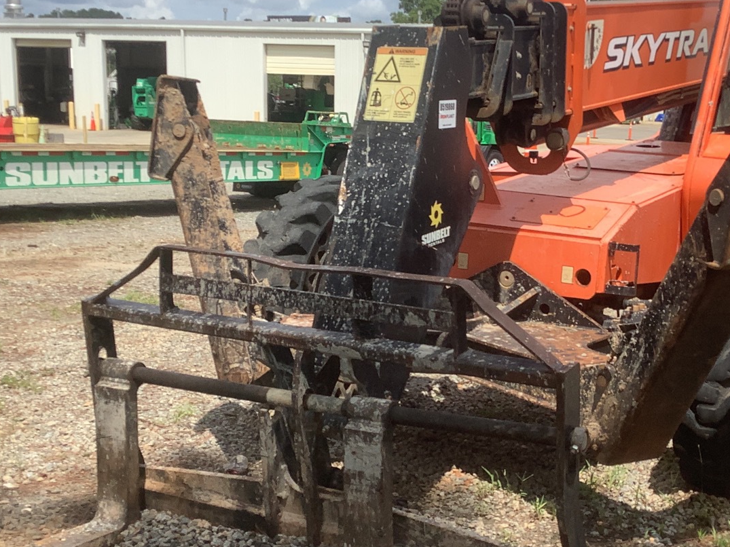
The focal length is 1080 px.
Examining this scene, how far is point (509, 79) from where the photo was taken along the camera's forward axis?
4.39 m

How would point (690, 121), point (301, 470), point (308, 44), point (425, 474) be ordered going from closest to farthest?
point (301, 470)
point (425, 474)
point (690, 121)
point (308, 44)

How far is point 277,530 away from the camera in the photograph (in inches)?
162

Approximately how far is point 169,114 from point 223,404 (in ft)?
7.36

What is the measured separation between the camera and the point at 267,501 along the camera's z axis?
4133mm

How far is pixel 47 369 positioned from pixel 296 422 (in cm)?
392

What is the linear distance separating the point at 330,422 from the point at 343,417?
0.32 ft

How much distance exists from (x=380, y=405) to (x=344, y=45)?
80.8 ft

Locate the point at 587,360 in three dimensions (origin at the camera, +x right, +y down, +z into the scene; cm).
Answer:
(87, 34, 415)

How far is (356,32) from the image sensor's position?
27.1 m

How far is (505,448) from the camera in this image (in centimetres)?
558

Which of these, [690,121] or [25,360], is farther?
[25,360]

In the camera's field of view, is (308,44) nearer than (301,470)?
No

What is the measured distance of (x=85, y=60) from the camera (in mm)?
33015

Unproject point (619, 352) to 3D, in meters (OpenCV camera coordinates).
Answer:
(0.96, 0.30, 4.01)

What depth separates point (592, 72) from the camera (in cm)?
480

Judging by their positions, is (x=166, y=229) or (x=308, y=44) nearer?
(x=166, y=229)

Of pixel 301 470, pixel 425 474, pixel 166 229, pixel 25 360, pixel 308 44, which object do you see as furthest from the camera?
pixel 308 44

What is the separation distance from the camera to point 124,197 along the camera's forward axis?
19.6 metres

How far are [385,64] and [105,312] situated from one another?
4.86 feet

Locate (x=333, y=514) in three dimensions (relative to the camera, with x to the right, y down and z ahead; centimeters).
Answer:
(-12, 89, 400)

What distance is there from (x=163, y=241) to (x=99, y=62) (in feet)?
67.2

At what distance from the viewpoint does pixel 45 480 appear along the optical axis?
539cm
